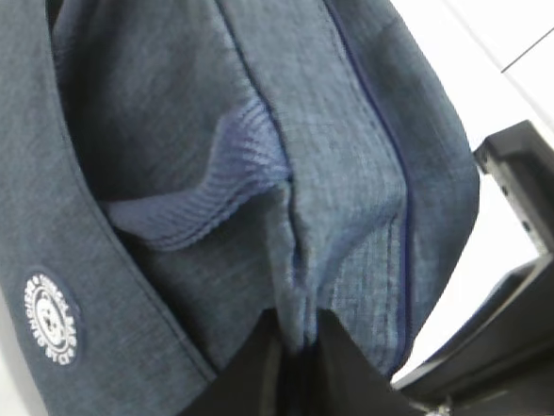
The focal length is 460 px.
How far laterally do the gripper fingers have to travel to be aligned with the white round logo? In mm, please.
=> left by 87
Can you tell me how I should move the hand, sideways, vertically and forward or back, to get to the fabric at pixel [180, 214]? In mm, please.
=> left by 29 / up by 34 / forward by 7
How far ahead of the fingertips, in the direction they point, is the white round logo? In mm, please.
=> 42
